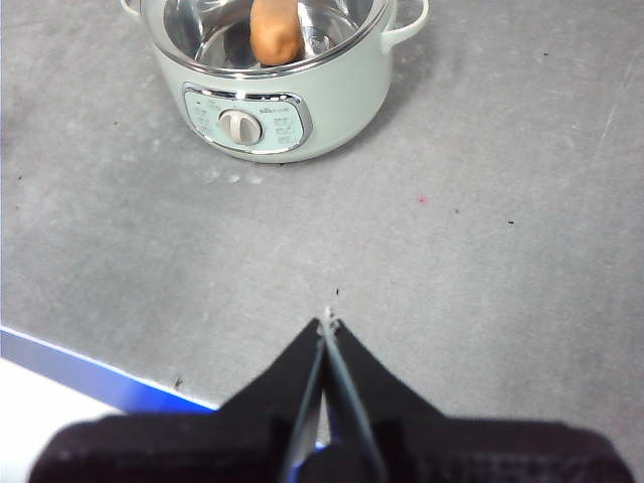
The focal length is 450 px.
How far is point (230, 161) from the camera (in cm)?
50.8
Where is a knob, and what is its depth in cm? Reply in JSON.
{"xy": [239, 126], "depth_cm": 41.6}
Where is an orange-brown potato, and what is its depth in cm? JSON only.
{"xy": [276, 34], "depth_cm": 45.8}
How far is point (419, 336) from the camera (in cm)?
40.4
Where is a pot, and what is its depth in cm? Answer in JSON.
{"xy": [294, 111], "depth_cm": 41.0}
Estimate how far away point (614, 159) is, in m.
0.476
